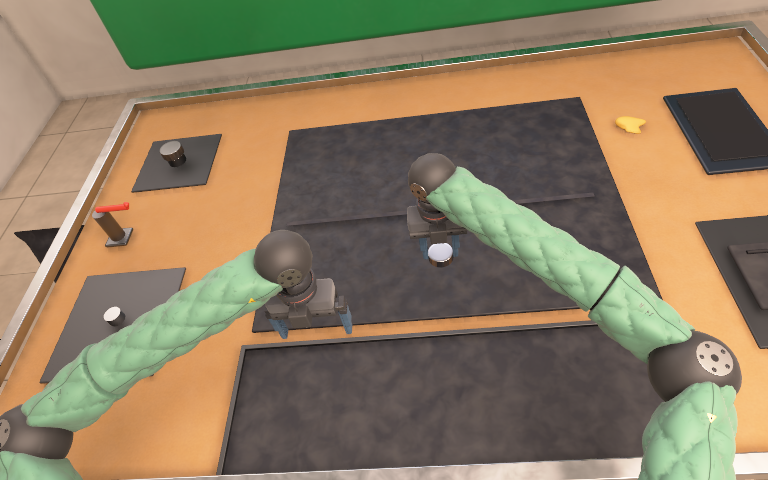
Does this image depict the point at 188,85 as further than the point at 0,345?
Yes

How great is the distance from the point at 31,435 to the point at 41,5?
11.240 ft

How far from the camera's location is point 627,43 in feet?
6.054

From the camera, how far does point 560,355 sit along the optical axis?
3.774ft

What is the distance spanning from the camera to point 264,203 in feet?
5.316

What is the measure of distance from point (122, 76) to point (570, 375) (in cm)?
364.6

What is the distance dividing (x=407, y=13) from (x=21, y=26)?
2791 mm

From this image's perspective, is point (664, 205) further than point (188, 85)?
No

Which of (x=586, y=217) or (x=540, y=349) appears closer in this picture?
(x=540, y=349)

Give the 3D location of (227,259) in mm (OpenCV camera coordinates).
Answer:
(-442, 55, 1492)

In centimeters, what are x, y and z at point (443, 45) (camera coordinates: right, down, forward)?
(39.1, -127.9, 347.3)

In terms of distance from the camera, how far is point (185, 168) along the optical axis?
69.89 inches

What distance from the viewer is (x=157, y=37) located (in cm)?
213.4

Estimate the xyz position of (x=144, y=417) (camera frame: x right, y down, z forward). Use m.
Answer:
(-0.550, 0.408, 1.212)

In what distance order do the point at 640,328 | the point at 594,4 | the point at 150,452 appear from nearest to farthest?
1. the point at 640,328
2. the point at 150,452
3. the point at 594,4

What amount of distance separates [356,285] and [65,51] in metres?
3.271

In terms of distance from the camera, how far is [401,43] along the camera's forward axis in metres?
3.462

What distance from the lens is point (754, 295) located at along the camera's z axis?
1.162m

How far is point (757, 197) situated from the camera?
1369 mm

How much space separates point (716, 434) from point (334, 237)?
101.4 centimetres

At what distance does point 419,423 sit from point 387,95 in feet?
3.951

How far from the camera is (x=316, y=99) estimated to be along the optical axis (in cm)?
194.3

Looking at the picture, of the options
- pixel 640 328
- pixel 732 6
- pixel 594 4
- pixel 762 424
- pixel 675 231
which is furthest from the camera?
pixel 732 6
